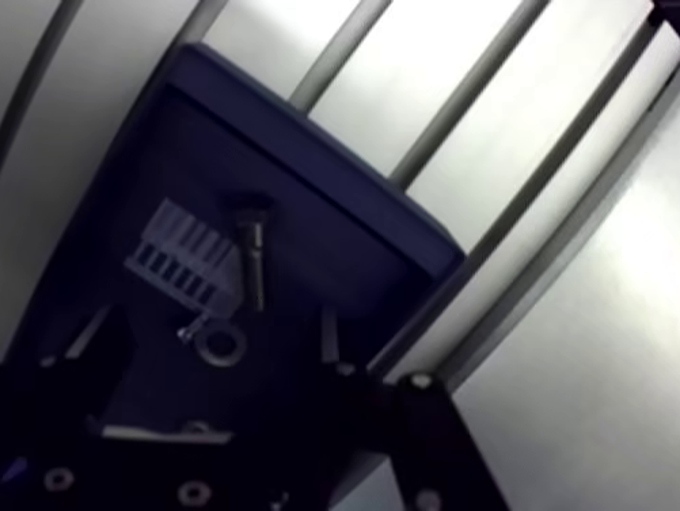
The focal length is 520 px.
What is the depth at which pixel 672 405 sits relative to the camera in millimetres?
259

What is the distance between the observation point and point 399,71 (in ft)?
0.62

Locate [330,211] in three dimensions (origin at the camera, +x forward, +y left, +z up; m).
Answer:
(0.202, 0.004, 0.017)

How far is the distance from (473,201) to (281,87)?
9.1 centimetres

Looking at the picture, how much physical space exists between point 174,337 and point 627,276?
210 mm

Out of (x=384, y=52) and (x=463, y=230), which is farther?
(x=463, y=230)

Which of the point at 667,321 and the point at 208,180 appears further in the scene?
the point at 667,321

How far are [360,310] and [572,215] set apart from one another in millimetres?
106

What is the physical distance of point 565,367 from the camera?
236 mm

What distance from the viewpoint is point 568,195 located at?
0.710 feet

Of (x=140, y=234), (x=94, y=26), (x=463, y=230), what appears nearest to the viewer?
(x=94, y=26)

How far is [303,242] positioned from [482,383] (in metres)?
0.11

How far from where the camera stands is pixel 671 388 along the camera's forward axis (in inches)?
9.94

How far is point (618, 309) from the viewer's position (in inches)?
8.89

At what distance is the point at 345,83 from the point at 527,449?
0.21 metres

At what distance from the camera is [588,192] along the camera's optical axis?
0.22 meters

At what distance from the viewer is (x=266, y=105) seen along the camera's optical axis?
162 mm

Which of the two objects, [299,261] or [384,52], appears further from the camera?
[299,261]

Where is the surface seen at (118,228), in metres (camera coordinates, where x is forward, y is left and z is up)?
(0.195, 0.088, 0.011)

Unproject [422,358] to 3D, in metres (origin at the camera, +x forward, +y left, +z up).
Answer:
(0.243, -0.040, -0.048)

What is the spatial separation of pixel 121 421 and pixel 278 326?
0.10 m

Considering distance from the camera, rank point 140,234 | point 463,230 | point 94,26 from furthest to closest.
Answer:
point 463,230, point 140,234, point 94,26

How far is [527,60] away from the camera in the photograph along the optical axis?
191mm
